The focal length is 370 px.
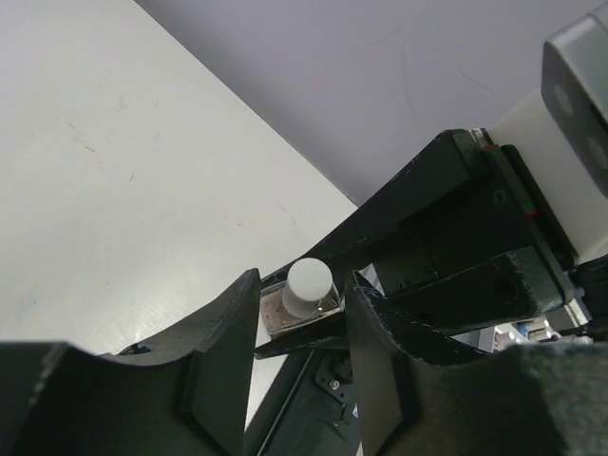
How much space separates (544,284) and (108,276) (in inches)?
19.07

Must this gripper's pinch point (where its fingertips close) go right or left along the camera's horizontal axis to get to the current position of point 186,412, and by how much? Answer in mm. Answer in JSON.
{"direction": "left", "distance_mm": 17}

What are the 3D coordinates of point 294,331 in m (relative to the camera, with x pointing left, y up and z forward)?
(0.005, -0.043, 0.164)

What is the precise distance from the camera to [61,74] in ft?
1.80

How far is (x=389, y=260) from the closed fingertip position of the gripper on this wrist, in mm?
57

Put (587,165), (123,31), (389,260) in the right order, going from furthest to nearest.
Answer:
(123,31) > (389,260) > (587,165)

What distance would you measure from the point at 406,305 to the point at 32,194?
50.2 cm

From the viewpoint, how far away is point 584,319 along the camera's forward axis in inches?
4.85

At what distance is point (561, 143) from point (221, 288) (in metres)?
0.48

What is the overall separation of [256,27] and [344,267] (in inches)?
24.74

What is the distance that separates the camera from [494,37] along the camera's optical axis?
520 mm

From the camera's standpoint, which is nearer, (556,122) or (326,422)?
(556,122)

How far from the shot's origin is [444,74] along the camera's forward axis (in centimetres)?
58.1

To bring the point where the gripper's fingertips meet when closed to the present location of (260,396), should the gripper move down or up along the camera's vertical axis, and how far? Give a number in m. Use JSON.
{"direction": "down", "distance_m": 0.208}

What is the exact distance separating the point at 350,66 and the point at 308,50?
80mm

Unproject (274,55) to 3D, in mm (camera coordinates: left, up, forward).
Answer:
(58, 326, 679)

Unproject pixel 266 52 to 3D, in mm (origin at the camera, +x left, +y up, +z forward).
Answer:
(72, 332, 681)

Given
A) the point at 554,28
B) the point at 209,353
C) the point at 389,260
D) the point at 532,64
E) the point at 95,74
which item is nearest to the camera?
the point at 209,353

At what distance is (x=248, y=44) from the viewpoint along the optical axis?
0.69m

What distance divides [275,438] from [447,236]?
0.45m

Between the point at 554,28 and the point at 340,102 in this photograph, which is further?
the point at 340,102

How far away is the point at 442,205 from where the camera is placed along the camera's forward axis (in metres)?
0.15

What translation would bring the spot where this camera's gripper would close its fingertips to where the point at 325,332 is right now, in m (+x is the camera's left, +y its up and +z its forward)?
(-0.010, -0.026, 0.012)

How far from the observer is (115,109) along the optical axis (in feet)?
1.88

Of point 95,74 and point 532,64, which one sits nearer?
point 532,64

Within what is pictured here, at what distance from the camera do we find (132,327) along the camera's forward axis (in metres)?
0.47

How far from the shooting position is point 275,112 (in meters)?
0.76
